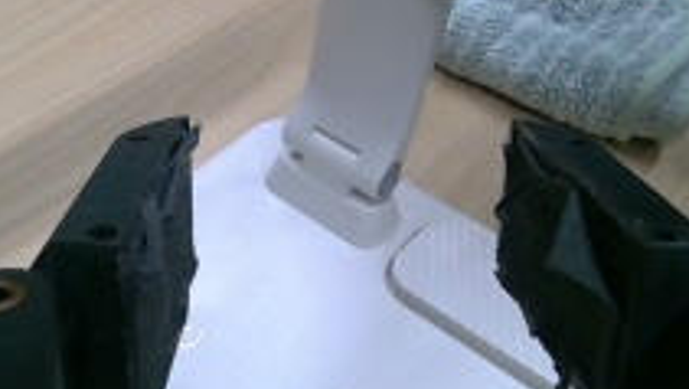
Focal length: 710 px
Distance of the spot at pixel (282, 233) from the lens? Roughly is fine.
I'd estimate 9 inches.
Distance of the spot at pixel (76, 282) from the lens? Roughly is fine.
I'd estimate 3 inches.
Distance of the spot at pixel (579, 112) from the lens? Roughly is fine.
I'd estimate 12 inches.
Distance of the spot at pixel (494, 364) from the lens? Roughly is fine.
I'd estimate 8 inches.
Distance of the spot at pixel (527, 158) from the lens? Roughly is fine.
I'd estimate 4 inches.
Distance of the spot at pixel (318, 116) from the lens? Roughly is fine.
I'd estimate 9 inches.
